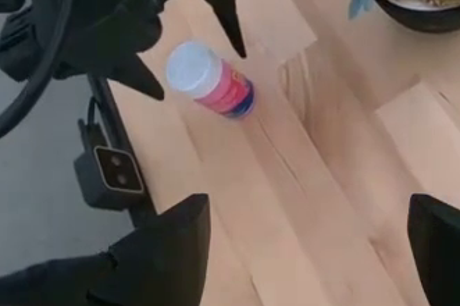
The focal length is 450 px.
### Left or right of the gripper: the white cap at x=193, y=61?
Left

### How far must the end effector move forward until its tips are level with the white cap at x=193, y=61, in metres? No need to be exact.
0.22 metres

